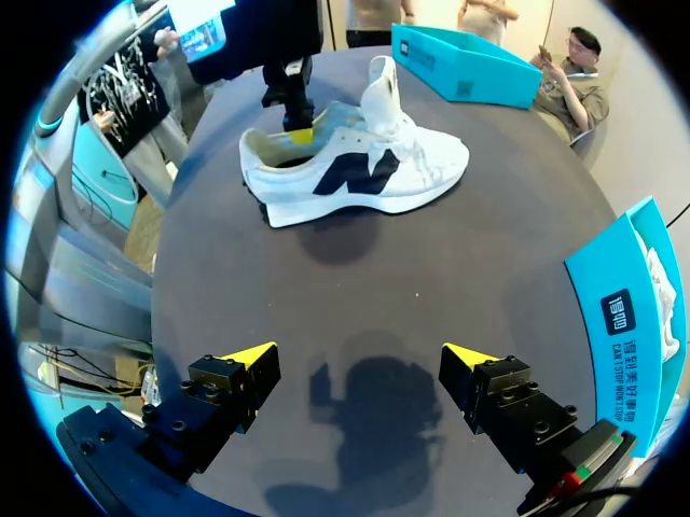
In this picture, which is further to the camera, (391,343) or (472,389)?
(391,343)

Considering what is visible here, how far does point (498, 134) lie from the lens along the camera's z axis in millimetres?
342

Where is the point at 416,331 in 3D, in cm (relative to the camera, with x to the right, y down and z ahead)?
(5.9, 7.0, 22.6)

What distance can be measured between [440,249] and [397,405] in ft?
0.60

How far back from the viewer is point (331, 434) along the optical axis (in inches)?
7.45

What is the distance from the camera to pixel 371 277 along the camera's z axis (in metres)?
0.25

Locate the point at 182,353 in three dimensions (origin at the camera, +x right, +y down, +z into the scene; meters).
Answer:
(-0.246, 0.123, 0.225)

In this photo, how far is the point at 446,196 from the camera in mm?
287

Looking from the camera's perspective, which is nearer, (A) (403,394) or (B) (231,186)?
(A) (403,394)

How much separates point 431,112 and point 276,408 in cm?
55.0

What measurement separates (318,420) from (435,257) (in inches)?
8.85

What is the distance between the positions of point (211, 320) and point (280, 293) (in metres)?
0.11

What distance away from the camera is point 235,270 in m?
0.27

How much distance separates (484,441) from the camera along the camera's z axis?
16.9cm

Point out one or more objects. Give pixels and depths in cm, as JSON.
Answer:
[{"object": "white shoe", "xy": [356, 166], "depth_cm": 22.2}]

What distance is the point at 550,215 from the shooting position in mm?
268

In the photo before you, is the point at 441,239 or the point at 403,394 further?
the point at 441,239

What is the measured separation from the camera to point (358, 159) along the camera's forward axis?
0.22 metres
